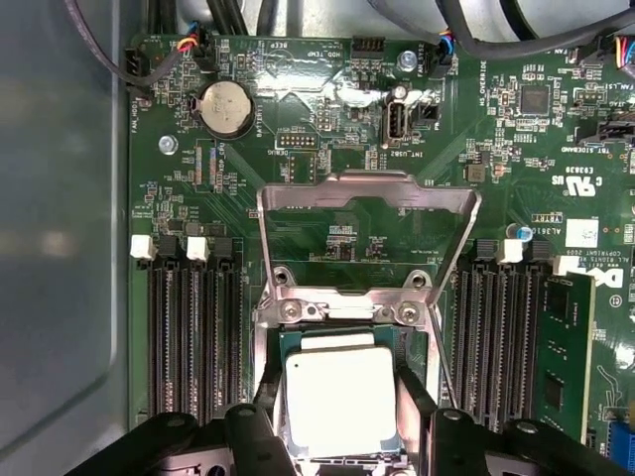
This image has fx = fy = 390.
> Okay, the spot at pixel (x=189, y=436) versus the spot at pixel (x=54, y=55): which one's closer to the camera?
The spot at pixel (x=189, y=436).
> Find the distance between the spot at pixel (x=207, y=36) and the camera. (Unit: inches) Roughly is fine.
6 inches.
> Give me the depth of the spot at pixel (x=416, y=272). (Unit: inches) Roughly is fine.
6 inches.
